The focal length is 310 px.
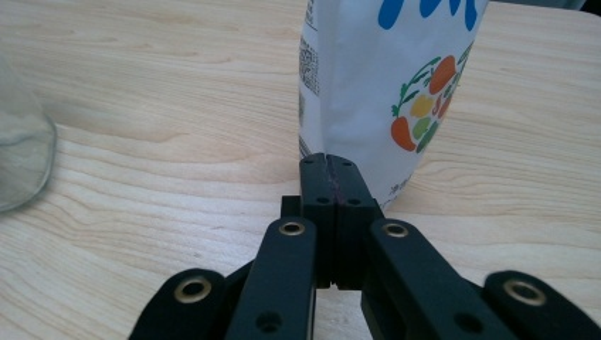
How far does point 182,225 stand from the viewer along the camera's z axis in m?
0.148

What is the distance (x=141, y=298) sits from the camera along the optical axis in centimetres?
12.4

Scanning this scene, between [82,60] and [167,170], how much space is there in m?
0.165

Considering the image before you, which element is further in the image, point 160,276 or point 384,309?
point 160,276

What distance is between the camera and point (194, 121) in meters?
0.203

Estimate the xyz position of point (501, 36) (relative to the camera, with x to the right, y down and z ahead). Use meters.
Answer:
(0.196, -0.131, 0.298)

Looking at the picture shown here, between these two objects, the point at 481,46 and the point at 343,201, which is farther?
the point at 481,46

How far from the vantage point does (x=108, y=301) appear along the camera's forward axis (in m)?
0.123

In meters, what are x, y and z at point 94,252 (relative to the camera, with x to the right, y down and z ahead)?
(-0.092, 0.037, 0.137)

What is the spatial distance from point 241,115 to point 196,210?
0.079 m

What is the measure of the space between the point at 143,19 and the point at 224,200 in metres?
0.261

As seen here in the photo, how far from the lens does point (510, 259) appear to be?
0.451ft

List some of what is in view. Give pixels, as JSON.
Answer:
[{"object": "carton", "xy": [386, 85]}]

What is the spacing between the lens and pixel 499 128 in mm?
202

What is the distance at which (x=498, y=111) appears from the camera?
0.703ft

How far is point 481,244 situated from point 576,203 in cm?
6.5

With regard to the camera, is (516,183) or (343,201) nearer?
(343,201)

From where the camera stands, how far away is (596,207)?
158 millimetres
